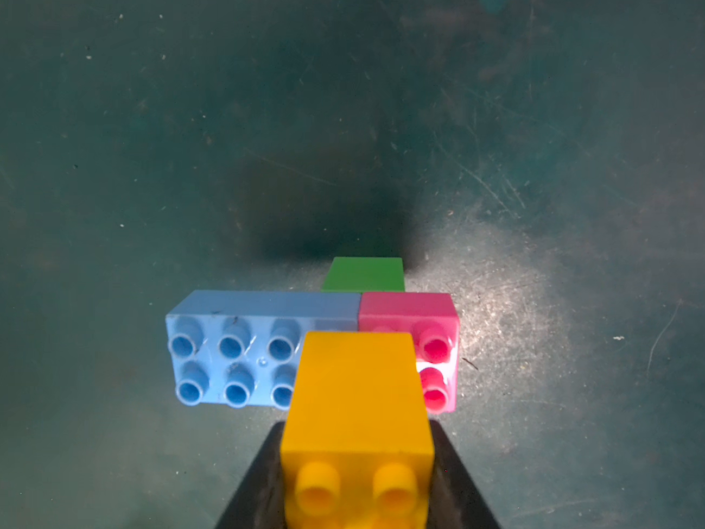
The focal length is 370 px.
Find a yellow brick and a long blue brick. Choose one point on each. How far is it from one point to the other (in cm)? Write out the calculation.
Yellow brick: at (357, 452), depth: about 7.4 cm
Long blue brick: at (235, 332), depth: about 11.9 cm
Gap in the image plane: about 4.0 cm
Depth gap = 11.9 - 7.4 = 4.5 cm
Total distance = sqrt(gap in the image plane^2 + depth gap^2) = sqrt(4.0^2 + 4.5^2) = 6.0 cm
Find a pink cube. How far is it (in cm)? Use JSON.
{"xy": [423, 314], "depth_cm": 11.5}
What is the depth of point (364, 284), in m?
0.15
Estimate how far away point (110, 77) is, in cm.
16.9
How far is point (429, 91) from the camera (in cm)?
15.5
